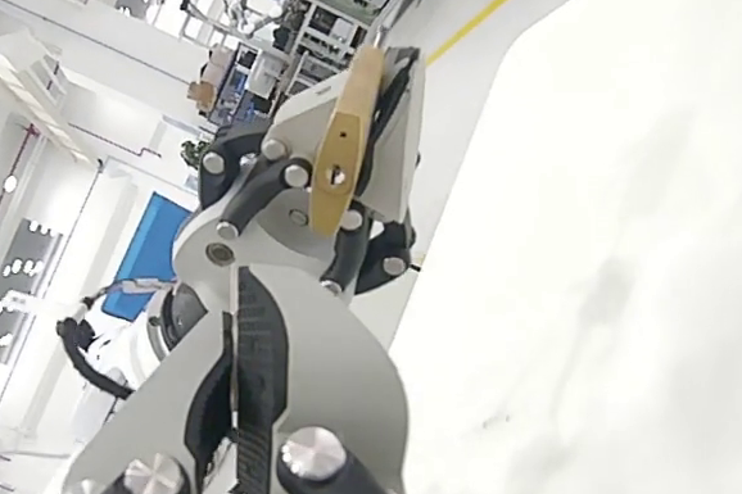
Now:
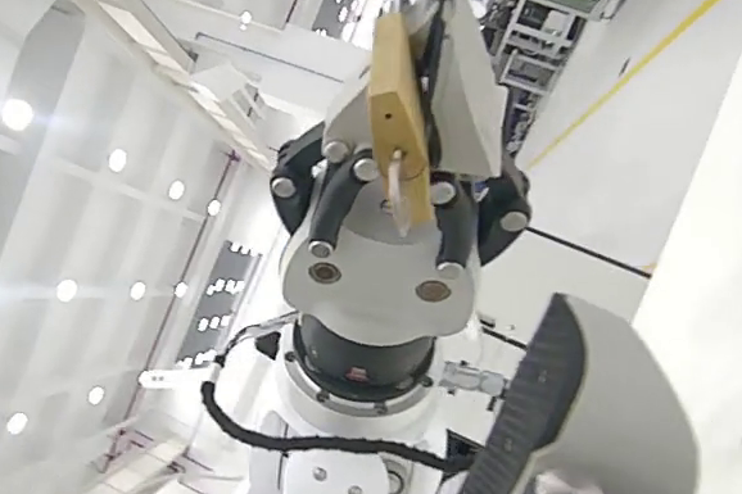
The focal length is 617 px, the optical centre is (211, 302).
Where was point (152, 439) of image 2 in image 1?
out of view
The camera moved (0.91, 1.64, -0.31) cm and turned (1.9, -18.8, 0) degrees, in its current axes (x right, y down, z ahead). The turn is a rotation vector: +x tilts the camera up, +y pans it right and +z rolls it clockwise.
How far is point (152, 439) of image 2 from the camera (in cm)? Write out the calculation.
Match in image 1: out of view, so can't triangulate
Estimated depth ≈ 776.2 cm
